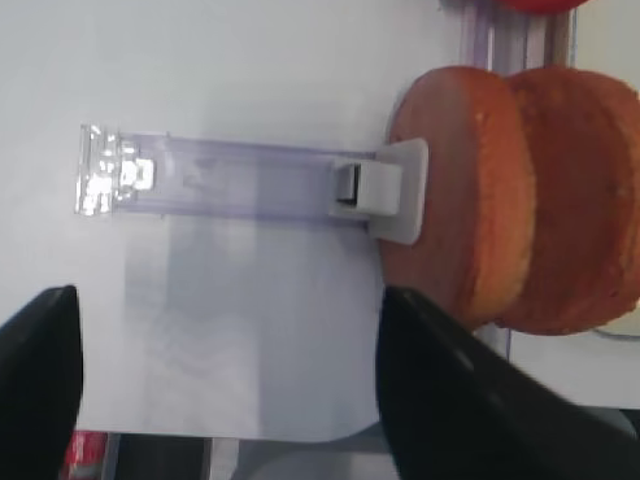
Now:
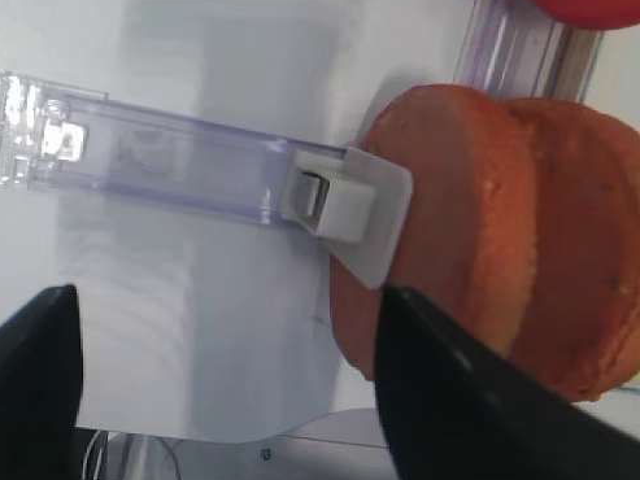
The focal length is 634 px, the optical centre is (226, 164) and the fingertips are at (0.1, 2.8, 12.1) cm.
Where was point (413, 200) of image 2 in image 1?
[430, 160]
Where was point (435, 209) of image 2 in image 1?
[447, 156]
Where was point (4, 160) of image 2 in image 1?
[91, 194]
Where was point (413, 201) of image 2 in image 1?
[431, 161]
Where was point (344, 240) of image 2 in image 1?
[382, 213]
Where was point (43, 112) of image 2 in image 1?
[119, 152]
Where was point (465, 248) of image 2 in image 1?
[472, 171]
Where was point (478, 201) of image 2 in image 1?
[474, 132]
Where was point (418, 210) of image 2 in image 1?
[435, 166]
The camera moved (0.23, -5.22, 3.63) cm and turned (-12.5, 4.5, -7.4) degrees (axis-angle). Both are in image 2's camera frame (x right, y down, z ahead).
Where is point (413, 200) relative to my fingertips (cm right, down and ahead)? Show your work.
In image 1: (430, 160)
Lens distortion: small
With the camera's turn undone = (430, 160) rotated by (12.5, -4.5, 7.4) degrees = (388, 45)
Parallax in y = 45 − 200 = -155 px
Pixels from centre = 45 − 164 = -119 px
Depth = (focal length × move down − pixels from centre × move ahead) / parallax = (634 × (-5.22) − (-119) × 3.63) / (-155) = (-3309.48 − (-431.97)) / (-155) = -2877.51 / (-155) = 18.6 cm
Right of the camera = (x − centre x) × depth / focal length = (413 − 226) × 18.6 / 634 = 5.5 cm
Down from the camera = (y − centre y) × depth / focal length = (200 − 164) × 18.6 / 634 = 1.1 cm
From the fingertips = (right, down, depth) − fingertips = (5.5, 1.1, 18.6) − (0.1, 2.8, 12.1) = (5.4, -1.7, 6.5) cm
Would closing now pinch that exact spot? no
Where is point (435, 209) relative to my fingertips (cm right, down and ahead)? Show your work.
In image 1: (447, 156)
Lens distortion: small
With the camera's turn undone = (447, 156) rotated by (12.5, -4.5, 7.4) degrees = (405, 43)
Parallax in y = 43 − 209 = -166 px
Pixels from centre = 43 − 164 = -121 px
Depth = (focal length × move down − pixels from centre × move ahead) / parallax = (634 × (-5.22) − (-121) × 3.63) / (-166) = (-3309.48 − (-439.23)) / (-166) = -2870.25 / (-166) = 17.3 cm
Right of the camera = (x − centre x) × depth / focal length = (435 − 226) × 17.3 / 634 = 5.7 cm
Down from the camera = (y − centre y) × depth / focal length = (209 − 164) × 17.3 / 634 = 1.2 cm
From the fingertips = (right, down, depth) − fingertips = (5.7, 1.2, 17.3) − (0.1, 2.8, 12.1) = (5.6, -1.6, 5.2) cm
Would closing now pinch that exact spot? no
